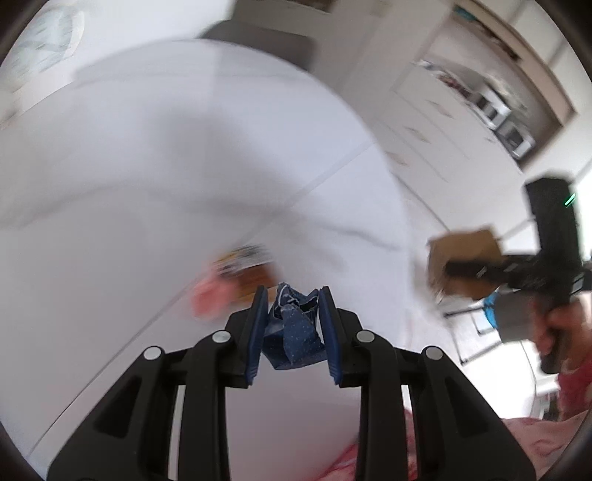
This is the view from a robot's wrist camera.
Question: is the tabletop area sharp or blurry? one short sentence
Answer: The tabletop and the items on it are blurry.

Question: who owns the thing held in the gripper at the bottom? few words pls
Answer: can't tell from the photo

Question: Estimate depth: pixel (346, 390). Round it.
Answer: About 9 inches

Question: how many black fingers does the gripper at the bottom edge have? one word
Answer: two

